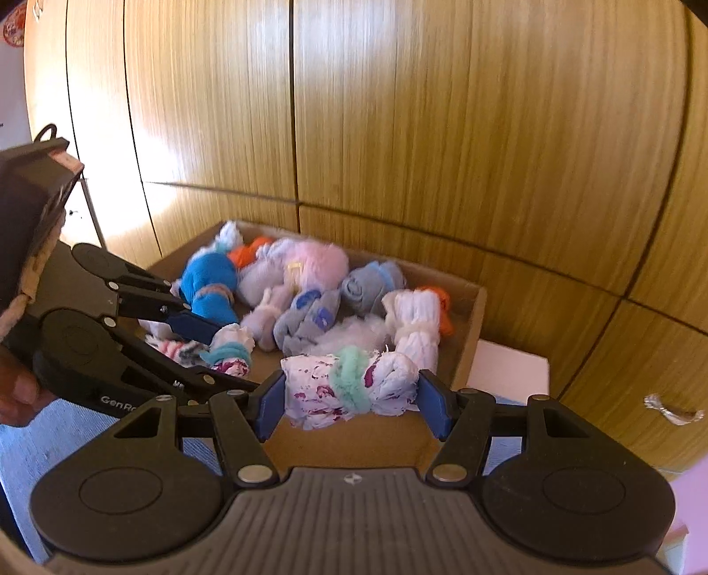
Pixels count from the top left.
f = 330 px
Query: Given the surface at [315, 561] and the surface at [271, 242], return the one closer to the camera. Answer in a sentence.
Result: Comparing the surface at [315, 561] and the surface at [271, 242], the smaller distance from the camera belongs to the surface at [315, 561].
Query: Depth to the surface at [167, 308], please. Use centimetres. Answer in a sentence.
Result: The estimated depth of the surface at [167, 308] from the camera is 19.0 cm.
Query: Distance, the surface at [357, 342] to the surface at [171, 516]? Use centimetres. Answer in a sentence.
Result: The segment joining the surface at [357, 342] and the surface at [171, 516] has a length of 19.5 cm.
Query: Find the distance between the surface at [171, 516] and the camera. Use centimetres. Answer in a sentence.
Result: The surface at [171, 516] has a depth from the camera of 3.9 cm.
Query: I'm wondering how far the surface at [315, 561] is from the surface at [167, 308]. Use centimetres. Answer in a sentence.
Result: distance from the surface at [167, 308] to the surface at [315, 561] is roughly 19.8 cm
